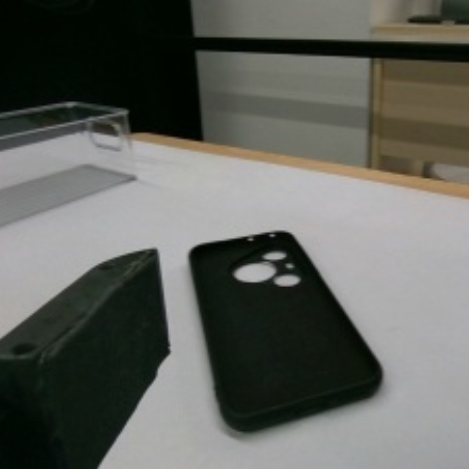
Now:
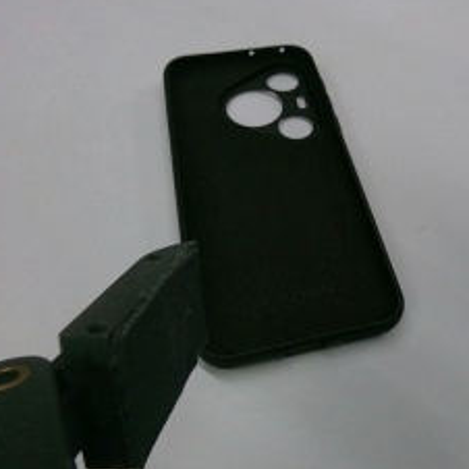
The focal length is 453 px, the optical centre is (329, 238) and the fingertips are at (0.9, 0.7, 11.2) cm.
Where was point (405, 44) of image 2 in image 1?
[363, 226]
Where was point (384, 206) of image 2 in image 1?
[362, 319]
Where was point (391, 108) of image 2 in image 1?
[358, 262]
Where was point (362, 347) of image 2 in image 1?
[356, 409]
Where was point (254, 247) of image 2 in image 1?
[262, 352]
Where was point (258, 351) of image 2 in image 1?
[272, 411]
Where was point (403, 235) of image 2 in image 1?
[379, 335]
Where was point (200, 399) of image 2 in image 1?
[224, 457]
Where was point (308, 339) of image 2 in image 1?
[310, 397]
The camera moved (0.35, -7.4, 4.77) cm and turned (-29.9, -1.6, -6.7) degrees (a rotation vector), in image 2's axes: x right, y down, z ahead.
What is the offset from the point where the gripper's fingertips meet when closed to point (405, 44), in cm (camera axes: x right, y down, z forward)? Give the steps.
Match in image 1: (363, 226)
Lens distortion: small
Corrected for the turn = (363, 226) rotated by (29.9, 1.6, 6.7) degrees = (400, -32)
Disparity in y = -32 − 44 = -76 px
Pixels from centre = -32 − 238 = -270 px
Depth = (focal length × move down − pixels from centre × move ahead) / disparity = (453 × (-7.4) − (-270) × 4.77) / (-76) = (-3352.2 − (-1287.9)) / (-76) = -2064.3 / (-76) = 27.2 cm
Right of the camera = (x − centre x) × depth / focal length = (405 − 329) × 27.2 / 453 = 4.6 cm
Down from the camera = (y − centre y) × depth / focal length = (44 − 238) × 27.2 / 453 = -11.6 cm
From the fingertips = (right, down, depth) − fingertips = (4.6, -11.6, 27.2) − (0.9, 0.7, 11.2) = (3.7, -12.3, 16.0) cm
Would closing now pinch that exact spot? no
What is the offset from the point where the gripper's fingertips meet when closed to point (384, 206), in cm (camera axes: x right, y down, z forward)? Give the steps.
Match in image 1: (362, 319)
Lens distortion: small
Corrected for the turn = (362, 319) rotated by (29.9, 1.6, 6.7) degrees = (381, 80)
Disparity in y = 80 − 206 = -126 px
Pixels from centre = 80 − 238 = -158 px
Depth = (focal length × move down − pixels from centre × move ahead) / disparity = (453 × (-7.4) − (-158) × 4.77) / (-126) = (-3352.2 − (-753.66)) / (-126) = -2598.54 / (-126) = 20.6 cm
Right of the camera = (x − centre x) × depth / focal length = (384 − 329) × 20.6 / 453 = 2.5 cm
Down from the camera = (y − centre y) × depth / focal length = (206 − 238) × 20.6 / 453 = -1.5 cm
From the fingertips = (right, down, depth) − fingertips = (2.5, -1.5, 20.6) − (0.9, 0.7, 11.2) = (1.6, -2.2, 9.4) cm
Would closing now pinch that exact spot? no
